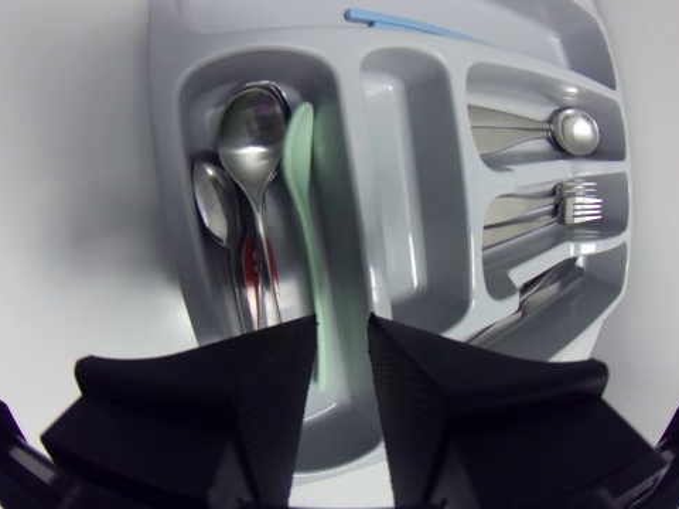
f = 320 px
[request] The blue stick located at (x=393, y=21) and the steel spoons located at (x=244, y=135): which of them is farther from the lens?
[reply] the blue stick
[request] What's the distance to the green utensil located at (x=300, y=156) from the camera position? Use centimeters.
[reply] 12.2 cm
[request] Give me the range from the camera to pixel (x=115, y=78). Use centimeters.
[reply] 10.0 cm
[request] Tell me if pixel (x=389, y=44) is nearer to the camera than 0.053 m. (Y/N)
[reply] N
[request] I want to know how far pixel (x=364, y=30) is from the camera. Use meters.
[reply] 0.100 m
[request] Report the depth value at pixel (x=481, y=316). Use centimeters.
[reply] 14.5 cm
